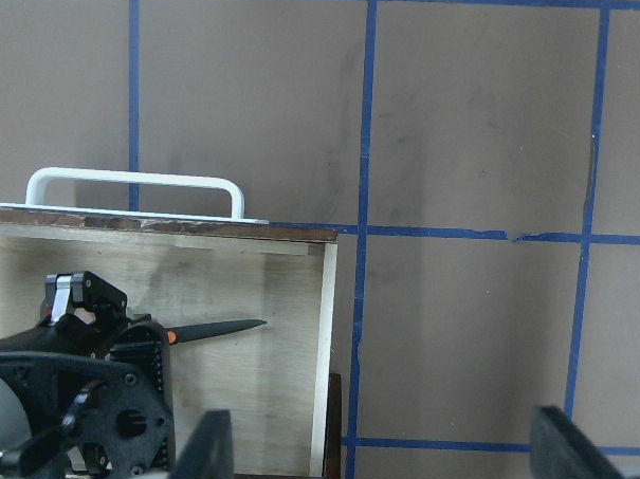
Input: Figure out the distance from the fingertips to the white bar handle. Reply in plain English.
Output: About 42.3 cm from the white bar handle.
